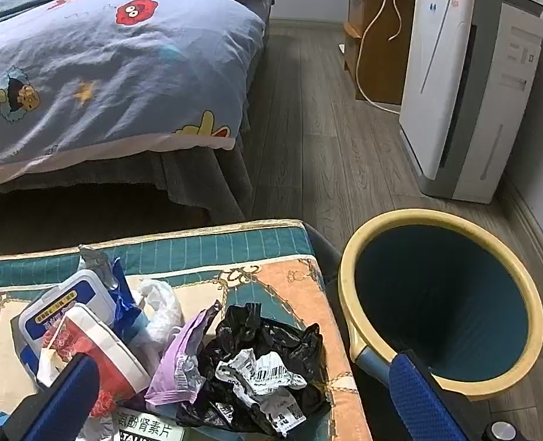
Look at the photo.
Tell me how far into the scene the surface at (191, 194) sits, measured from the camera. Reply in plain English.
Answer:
About 67.9 cm.
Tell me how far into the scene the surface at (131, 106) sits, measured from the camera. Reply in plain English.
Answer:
About 52.2 cm.
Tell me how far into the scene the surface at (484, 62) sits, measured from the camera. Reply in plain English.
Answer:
About 67.2 cm.
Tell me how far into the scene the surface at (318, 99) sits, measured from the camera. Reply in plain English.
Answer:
About 141.1 cm.
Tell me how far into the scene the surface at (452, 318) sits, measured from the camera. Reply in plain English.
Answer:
About 49.6 cm.
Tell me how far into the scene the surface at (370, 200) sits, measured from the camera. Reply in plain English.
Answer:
About 90.6 cm.
